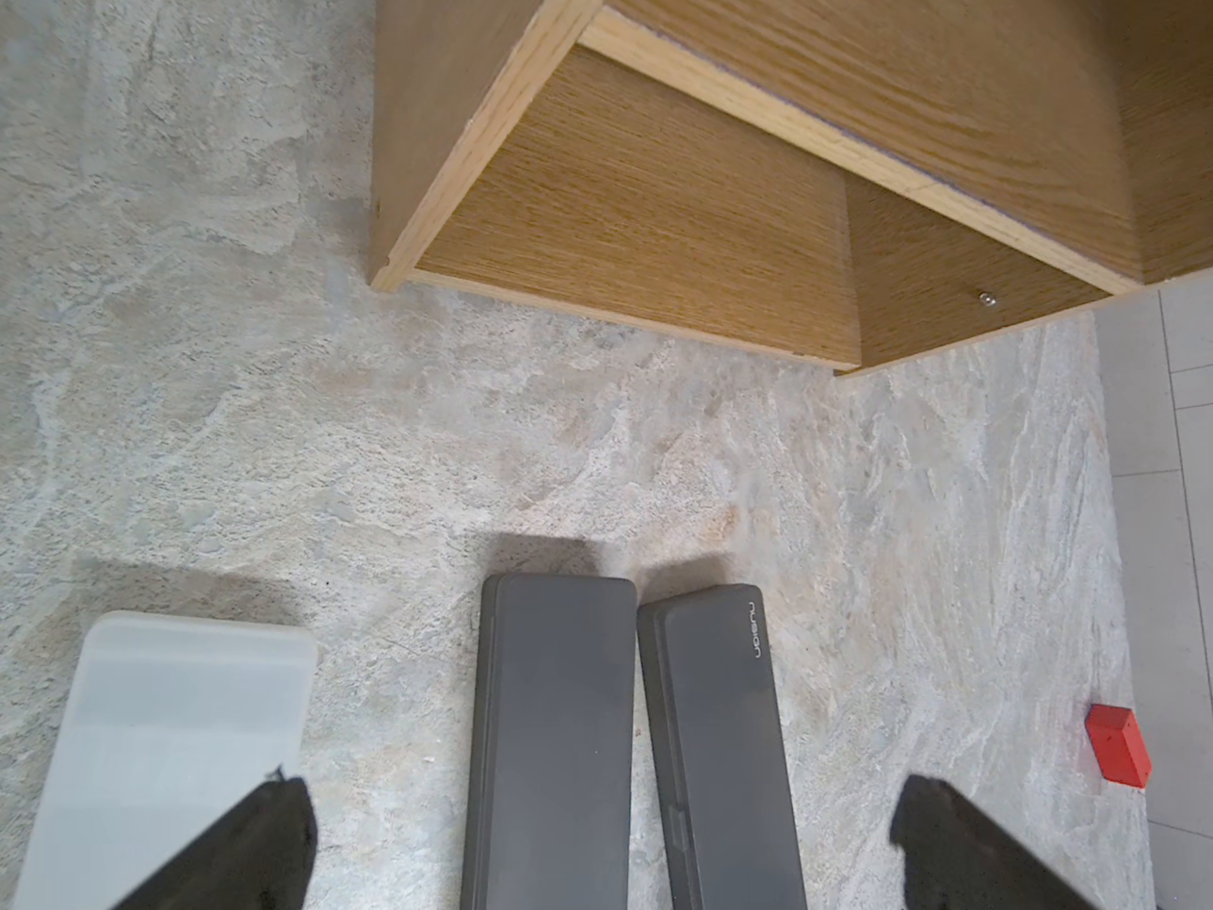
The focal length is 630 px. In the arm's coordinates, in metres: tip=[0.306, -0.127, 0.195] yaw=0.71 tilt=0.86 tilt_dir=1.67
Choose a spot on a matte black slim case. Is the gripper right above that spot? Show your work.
Matte black slim case: pixel (704, 647)
Spot straight below the gripper: (351, 657)
Gap right in the picture ~ 0.158 m
Gap up in the picture ~ -0.004 m
Picture right, in the arm's axes = (cos(yaw), sin(yaw)) = (cos(0.71), sin(0.71)) = (0.758, 0.652)
Picture up, in the arm's axes = (-sin(yaw), cos(yaw)) = (-0.652, 0.758)
Move = gap right * picture right + gap up * picture up = 0.158 * (0.758, 0.652) + (-0.004) * (-0.652, 0.758) = (0.122, 0.100) m
New position = tip + move = (0.306, -0.127) + (0.122, 0.100) = (0.428, -0.027) m
Distance to move = sqrt(0.122**2 + 0.100**2) = 0.158 m
Lined up (within 0.02 m)? 0.158 >= 0.02, so no
